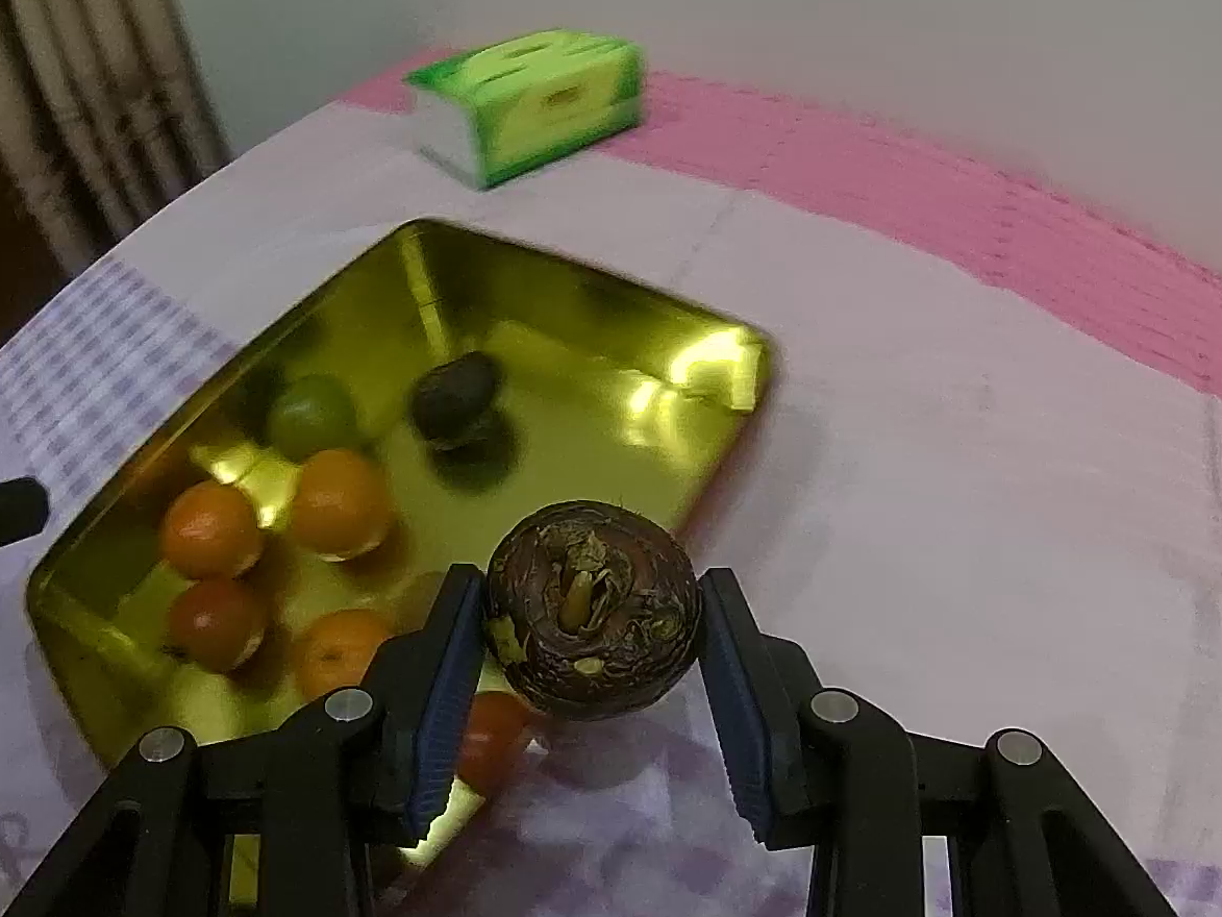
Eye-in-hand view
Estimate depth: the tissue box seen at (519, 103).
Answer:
It's about 35.2 centimetres away.
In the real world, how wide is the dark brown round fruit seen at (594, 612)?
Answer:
Roughly 3.7 centimetres.
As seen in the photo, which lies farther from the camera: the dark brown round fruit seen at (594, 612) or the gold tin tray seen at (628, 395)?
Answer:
The gold tin tray is the farther one.
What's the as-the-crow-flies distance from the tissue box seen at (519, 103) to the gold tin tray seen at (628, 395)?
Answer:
Approximately 21.1 centimetres.
